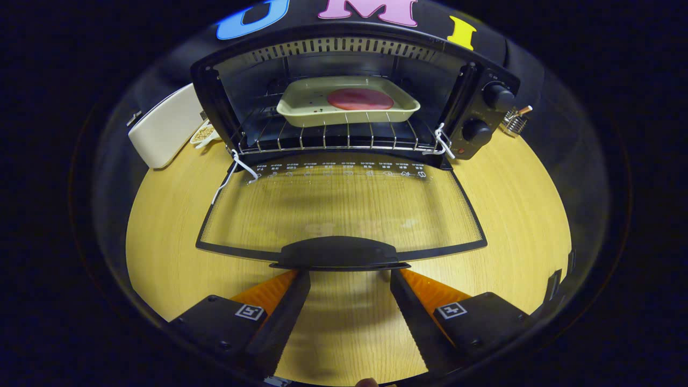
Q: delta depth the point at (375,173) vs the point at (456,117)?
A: 7.0 cm
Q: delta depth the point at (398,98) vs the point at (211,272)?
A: 3.8 cm
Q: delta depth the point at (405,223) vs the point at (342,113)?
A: 4.0 cm
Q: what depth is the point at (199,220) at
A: 17.7 cm
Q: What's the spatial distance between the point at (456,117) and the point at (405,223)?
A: 15.5 cm
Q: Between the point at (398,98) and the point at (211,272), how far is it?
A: 34.4 cm
